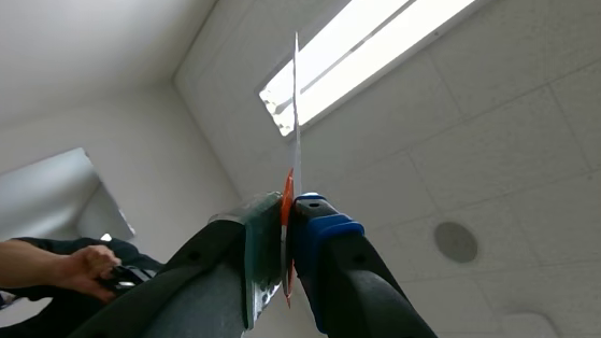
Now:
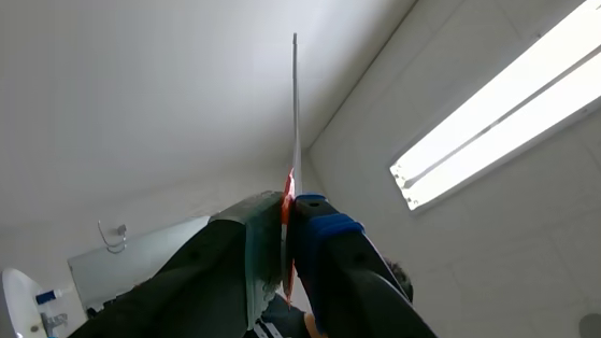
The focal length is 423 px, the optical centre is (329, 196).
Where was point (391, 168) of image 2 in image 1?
[261, 93]
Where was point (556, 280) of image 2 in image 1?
[415, 195]
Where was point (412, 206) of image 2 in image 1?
[284, 132]
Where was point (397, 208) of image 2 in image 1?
[269, 135]
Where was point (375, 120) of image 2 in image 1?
[240, 41]
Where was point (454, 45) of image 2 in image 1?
out of view
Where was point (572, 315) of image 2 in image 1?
[429, 225]
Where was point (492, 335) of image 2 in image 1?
hidden
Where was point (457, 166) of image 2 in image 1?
[324, 90]
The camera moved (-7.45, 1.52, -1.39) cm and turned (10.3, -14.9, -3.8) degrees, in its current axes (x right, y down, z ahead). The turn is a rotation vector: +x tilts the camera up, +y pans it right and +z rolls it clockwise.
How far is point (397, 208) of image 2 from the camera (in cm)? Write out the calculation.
In image 1: (269, 135)
Lens distortion: small
Without the rotation = (269, 135) rotated by (-10.3, 14.9, 3.8) degrees = (382, 212)
Parallax in x = 382 - 397 = -15 px
Pixels from centre = 382 - 329 = 53 px
Depth = (focal length * move right - pixels from centre * move ahead) / parallax = (423 * (-7.45) - 53 * (-1.39)) / (-15) = (-3151.35 - (-73.67)) / (-15) = -3077.68 / (-15) = 205.2 cm
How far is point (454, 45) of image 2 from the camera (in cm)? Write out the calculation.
In image 1: out of view, so can't triangulate
Depth by eye: about 151.4 cm
